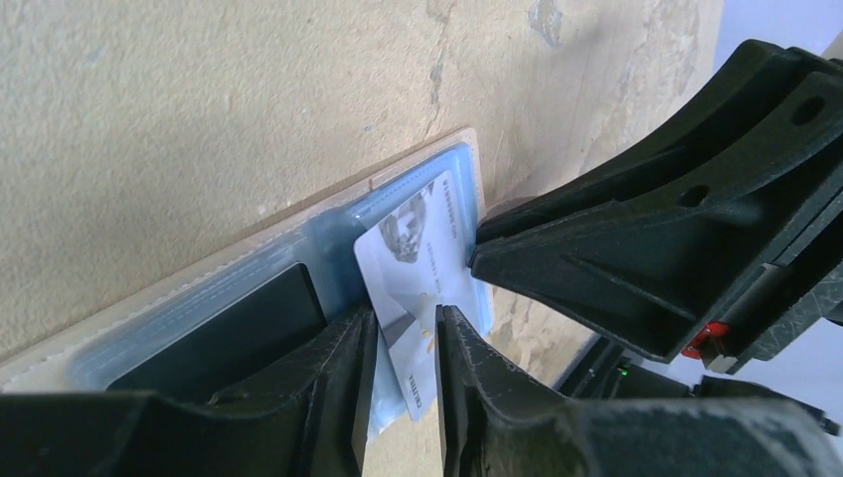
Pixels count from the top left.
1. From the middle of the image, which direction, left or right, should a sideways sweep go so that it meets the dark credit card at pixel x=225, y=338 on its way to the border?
left
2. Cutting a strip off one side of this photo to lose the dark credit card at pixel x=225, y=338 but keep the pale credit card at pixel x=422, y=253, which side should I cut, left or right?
left
